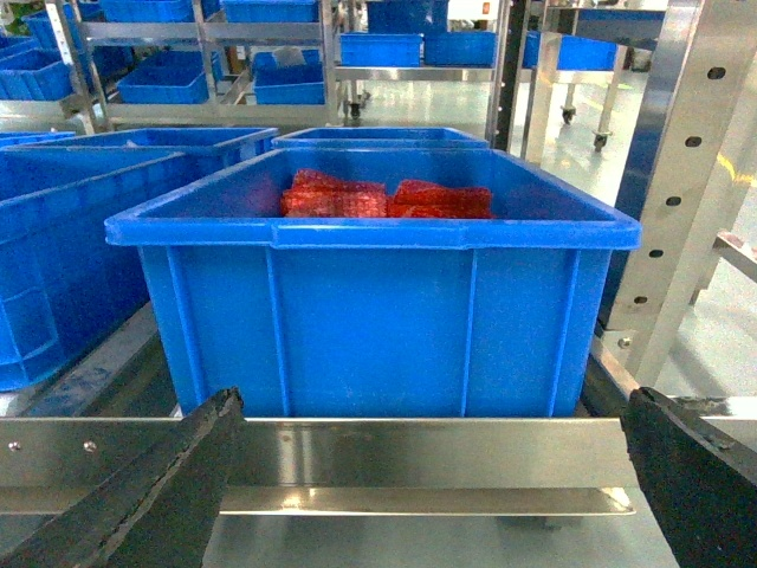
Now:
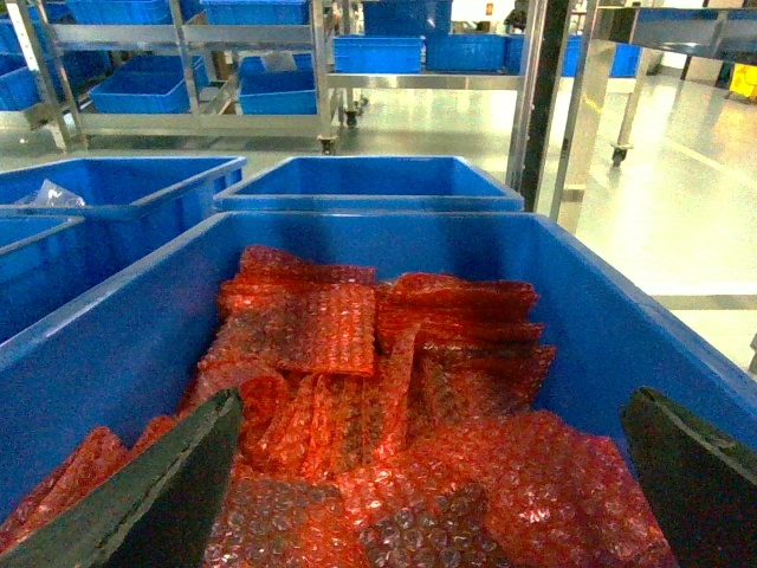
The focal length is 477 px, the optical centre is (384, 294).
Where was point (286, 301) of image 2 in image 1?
[327, 200]
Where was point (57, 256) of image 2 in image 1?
[172, 173]
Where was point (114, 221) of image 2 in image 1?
[200, 157]
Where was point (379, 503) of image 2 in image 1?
hidden
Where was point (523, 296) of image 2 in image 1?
[483, 194]
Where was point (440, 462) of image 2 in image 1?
hidden
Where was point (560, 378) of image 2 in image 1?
hidden
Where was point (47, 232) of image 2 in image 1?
[167, 156]
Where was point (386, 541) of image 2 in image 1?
hidden
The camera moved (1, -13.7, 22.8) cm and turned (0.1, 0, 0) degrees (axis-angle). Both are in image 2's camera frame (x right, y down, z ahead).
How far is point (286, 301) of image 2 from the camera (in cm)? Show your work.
In image 1: (327, 200)
Lens distortion: small
Corrected for the turn = (327, 200) rotated by (-0.1, 0, 0) degrees = (327, 201)
Parallax in y = 201 - 301 = -100 px
Pixels from centre = 201 - 294 = -93 px
Depth = (focal length · move down - pixels from centre · move ahead) / parallax = (477 · (-13.7) - (-93) · 22.8) / (-100) = (-6534.9 - (-2120.4)) / (-100) = -4414.5 / (-100) = 44.1 cm
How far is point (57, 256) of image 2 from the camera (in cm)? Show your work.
In image 1: (172, 173)
Lens distortion: small
Corrected for the turn = (172, 173) rotated by (-0.1, 0, 0) degrees = (172, 174)
Parallax in x = 172 - 57 = 115 px
Pixels from centre = 172 - 384 = -212 px
Depth = (focal length · move right - pixels from centre · move ahead) / parallax = (477 · 1 - (-212) · 22.8) / 115 = (477 - (-4833.6)) / 115 = 5310.6 / 115 = 46.2 cm
